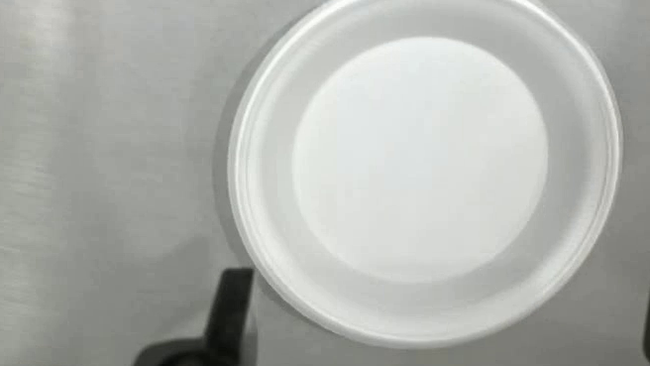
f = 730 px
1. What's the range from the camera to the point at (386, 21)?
approximately 40.7 cm
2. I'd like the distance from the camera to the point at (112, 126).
approximately 42.8 cm
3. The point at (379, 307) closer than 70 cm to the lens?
yes
